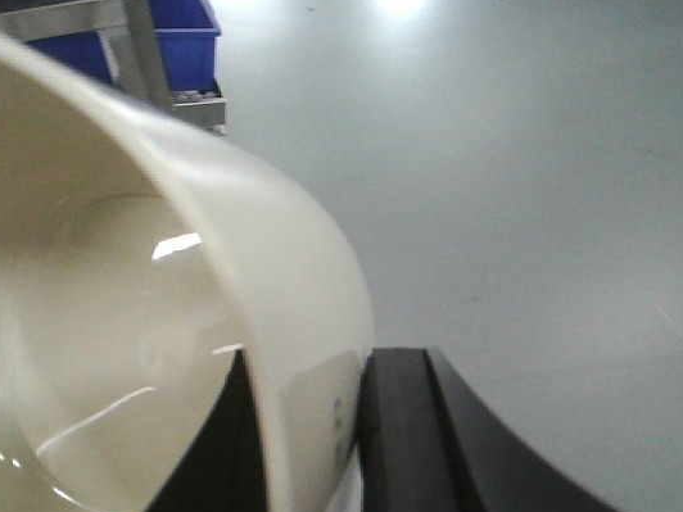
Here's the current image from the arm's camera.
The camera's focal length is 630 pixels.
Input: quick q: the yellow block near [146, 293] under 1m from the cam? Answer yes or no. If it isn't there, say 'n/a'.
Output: n/a
